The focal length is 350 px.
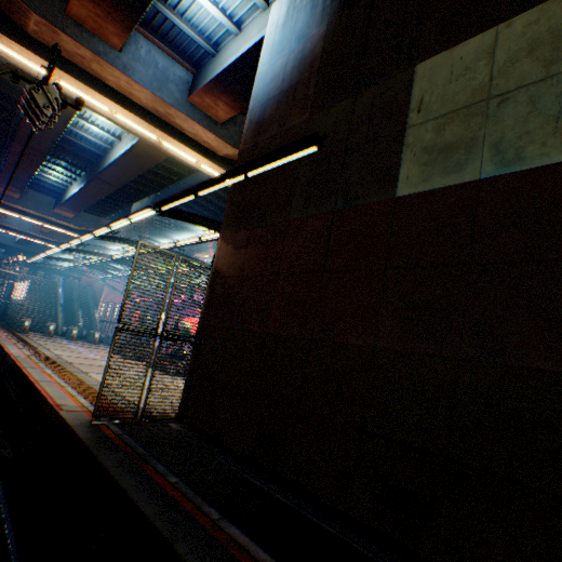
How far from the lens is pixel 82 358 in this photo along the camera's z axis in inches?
811

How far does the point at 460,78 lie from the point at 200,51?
45.5ft

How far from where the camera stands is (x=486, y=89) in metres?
6.41

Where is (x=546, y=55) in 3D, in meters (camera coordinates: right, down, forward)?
(4.20, -3.56, 5.87)

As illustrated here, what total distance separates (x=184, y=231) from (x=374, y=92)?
112 feet

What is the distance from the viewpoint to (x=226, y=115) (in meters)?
18.1

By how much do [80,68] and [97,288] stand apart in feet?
118

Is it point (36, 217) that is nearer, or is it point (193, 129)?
point (193, 129)

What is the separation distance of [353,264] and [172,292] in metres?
5.54

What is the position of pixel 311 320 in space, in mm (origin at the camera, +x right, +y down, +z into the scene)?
(665, 895, 7674)

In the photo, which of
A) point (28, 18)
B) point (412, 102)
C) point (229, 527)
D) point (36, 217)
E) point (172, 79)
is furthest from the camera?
point (36, 217)

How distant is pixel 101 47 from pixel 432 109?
1440 cm

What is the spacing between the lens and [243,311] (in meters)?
9.48

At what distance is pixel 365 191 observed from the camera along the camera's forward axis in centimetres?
767

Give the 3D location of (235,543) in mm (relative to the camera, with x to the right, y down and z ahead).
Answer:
(-623, 3512, 4402)

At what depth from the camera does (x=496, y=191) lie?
18.9 ft

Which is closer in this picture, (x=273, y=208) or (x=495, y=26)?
(x=495, y=26)

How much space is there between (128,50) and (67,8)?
7.84 ft

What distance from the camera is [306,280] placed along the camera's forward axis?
320 inches

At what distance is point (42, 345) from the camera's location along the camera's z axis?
23.6m

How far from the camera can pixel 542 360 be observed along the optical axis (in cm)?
467

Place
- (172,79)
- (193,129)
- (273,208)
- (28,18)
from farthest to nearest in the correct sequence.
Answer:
1. (193,129)
2. (172,79)
3. (28,18)
4. (273,208)

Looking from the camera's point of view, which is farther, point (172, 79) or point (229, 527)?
point (172, 79)
